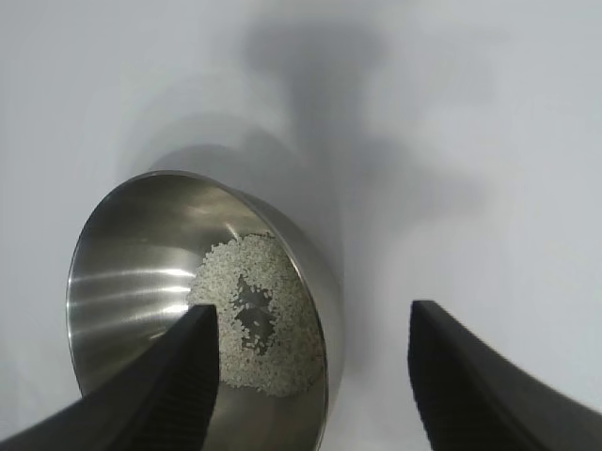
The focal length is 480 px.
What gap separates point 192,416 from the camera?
0.321ft

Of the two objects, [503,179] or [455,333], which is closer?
[455,333]

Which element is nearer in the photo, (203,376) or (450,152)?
(203,376)

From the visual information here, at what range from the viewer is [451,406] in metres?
0.093

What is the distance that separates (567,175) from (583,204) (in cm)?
1.2

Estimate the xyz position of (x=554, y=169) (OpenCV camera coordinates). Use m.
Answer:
(0.096, -0.017, 0.187)

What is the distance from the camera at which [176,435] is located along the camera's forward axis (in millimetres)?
87

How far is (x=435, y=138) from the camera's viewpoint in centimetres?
20.8

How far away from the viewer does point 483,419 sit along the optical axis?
0.253ft

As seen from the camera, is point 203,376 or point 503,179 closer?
point 203,376

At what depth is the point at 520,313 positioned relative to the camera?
0.630 feet

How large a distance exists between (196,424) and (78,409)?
0.031 m

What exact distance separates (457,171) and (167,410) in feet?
0.519

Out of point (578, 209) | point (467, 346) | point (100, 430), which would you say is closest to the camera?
point (100, 430)

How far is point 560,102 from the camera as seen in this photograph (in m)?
0.187

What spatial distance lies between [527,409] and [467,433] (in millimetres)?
16

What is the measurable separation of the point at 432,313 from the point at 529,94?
0.404 ft

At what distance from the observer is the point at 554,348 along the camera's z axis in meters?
0.187

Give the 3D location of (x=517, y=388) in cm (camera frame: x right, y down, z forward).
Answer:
(3.5, 2.8, 7.9)

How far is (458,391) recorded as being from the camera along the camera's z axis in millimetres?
89

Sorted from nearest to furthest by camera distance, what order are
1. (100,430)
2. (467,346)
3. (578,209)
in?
(100,430) → (467,346) → (578,209)

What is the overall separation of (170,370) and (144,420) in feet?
0.050

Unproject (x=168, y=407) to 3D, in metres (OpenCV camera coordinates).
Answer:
(-0.023, 0.033, 0.083)
